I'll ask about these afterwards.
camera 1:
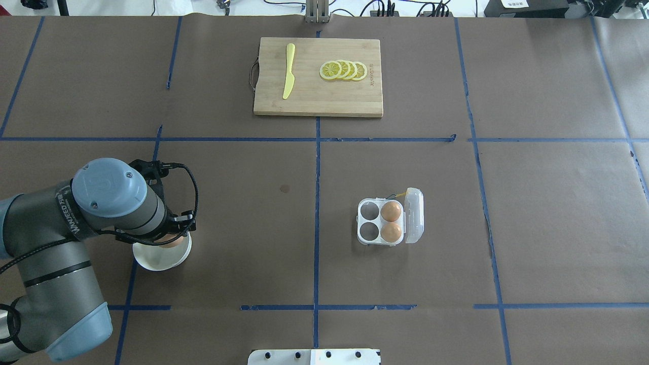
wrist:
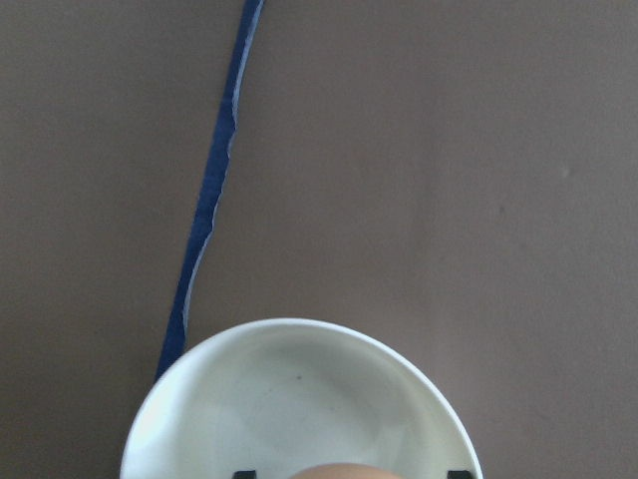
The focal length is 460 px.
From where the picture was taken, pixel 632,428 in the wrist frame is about 18 cm away.
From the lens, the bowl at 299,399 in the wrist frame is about 19 cm away.
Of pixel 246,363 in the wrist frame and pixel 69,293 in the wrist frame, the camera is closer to pixel 246,363 in the wrist frame.
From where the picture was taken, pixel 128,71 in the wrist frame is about 21 cm away.
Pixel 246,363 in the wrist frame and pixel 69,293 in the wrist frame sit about 10 cm from each other.
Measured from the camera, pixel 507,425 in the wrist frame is 19 cm away.
